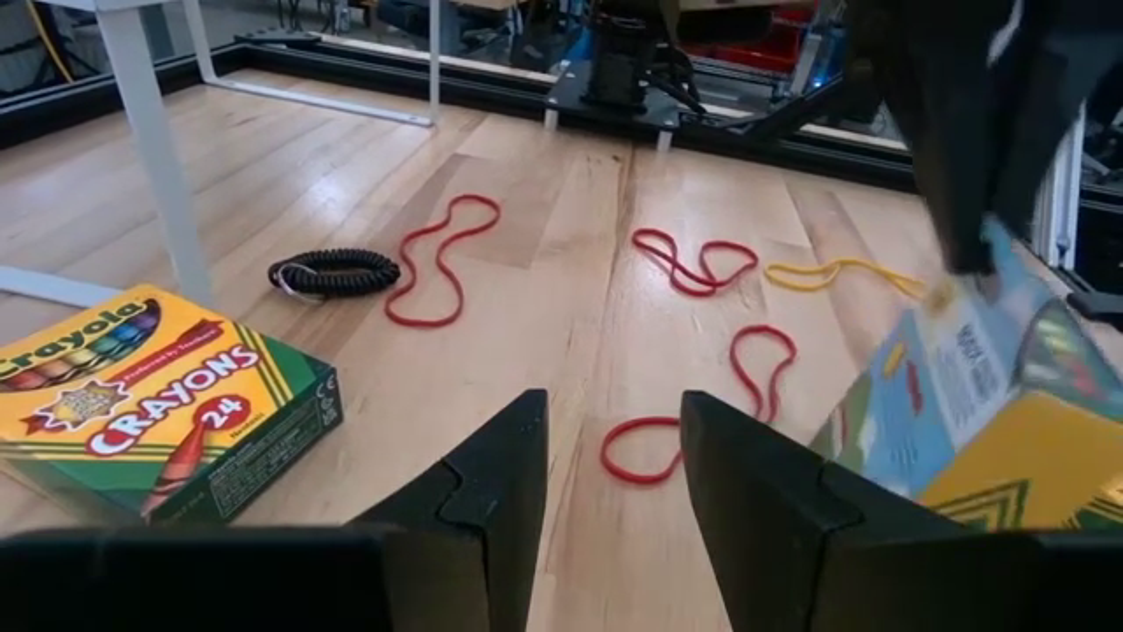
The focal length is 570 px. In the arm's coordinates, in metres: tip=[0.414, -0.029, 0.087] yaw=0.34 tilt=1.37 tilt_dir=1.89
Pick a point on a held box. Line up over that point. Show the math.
Held box: at (983, 413)
Where the gripper would land: below the image
Gap right in the image ≈ 0.080 m
Gap up in the image ≈ 0.009 m
Image right, in the arm's axes = (cos(yaw), sin(yaw)) = (cos(0.34), sin(0.34)) = (0.943, 0.333)
Image up, in the arm's axes = (-sin(yaw), cos(yaw)) = (-0.333, 0.943)
Move = gap right * image right + gap up * image up = 0.080 * (0.943, 0.333) + 0.009 * (-0.333, 0.943) = (0.072, 0.035) m
Target = tip + move = (0.414, -0.029) + (0.072, 0.035) = (0.486, 0.006) m
Distance to move = sqrt(0.072^2 + 0.035^2) = 0.080 m
Lined up before moving (within 0.02 m)? 0.080 >= 0.02, so no
